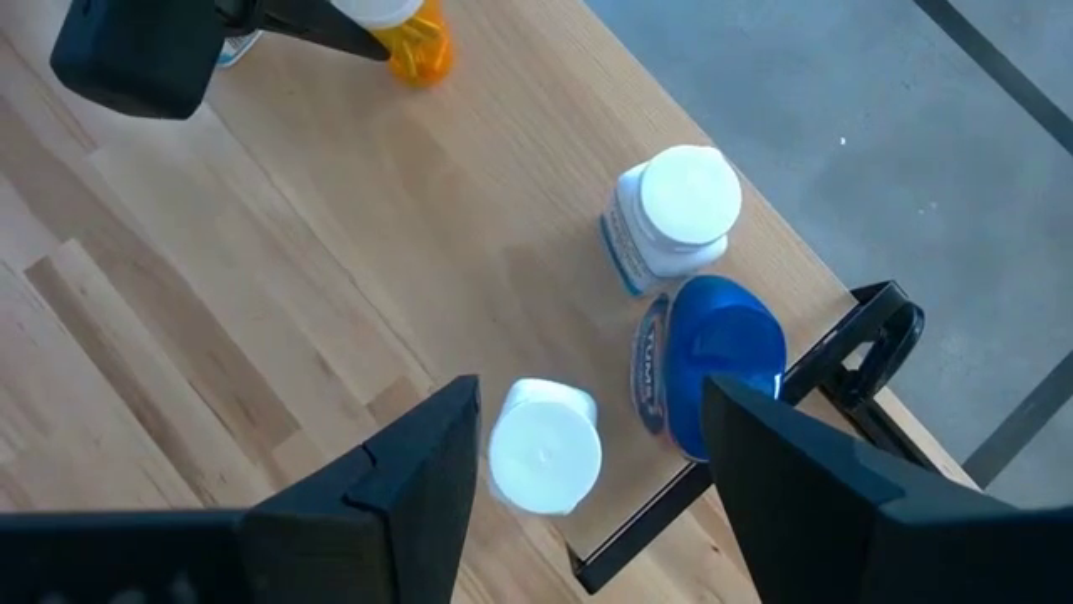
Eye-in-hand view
<question>Which of the cap located at <691, 185> or the blue bottle located at <710, 333> survives longer if the picture is cropped upward from its bottom? Return JSON.</question>
<answer>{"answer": "the cap"}</answer>
<question>Once the picture is rotated 180 degrees, which would have the larger top-origin y pixel value, the white bottle located at <668, 218> or the blue bottle located at <710, 333>? Return JSON.</question>
<answer>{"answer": "the white bottle"}</answer>
